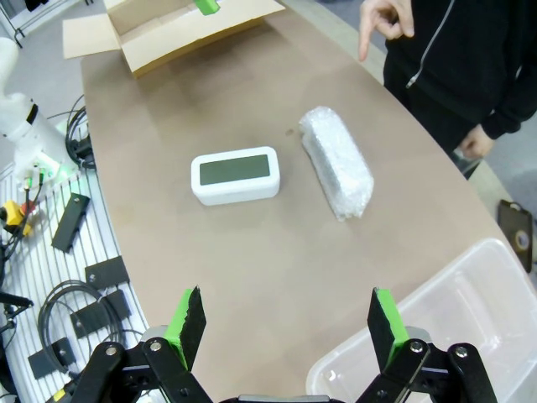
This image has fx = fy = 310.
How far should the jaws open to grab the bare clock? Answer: Around 7.1 centimetres.
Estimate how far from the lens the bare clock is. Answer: Around 41.8 centimetres.
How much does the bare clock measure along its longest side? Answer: Around 12.4 centimetres.
